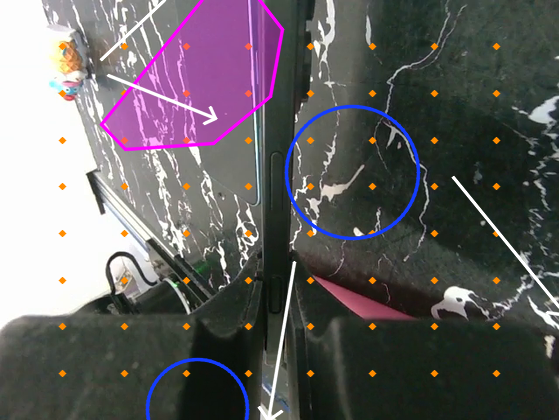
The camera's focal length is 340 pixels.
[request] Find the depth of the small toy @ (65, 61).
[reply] 36.1cm
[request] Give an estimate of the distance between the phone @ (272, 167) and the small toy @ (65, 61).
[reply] 38.5cm
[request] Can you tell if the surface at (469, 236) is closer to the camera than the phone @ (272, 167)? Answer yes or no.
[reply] No
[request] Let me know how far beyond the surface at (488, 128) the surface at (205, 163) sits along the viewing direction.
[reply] 15.4cm
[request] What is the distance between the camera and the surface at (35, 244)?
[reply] 60.1cm
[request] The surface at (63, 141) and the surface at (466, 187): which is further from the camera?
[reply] The surface at (63, 141)
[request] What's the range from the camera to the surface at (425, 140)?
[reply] 13.3cm
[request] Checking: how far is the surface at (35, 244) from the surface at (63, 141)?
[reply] 19.8cm
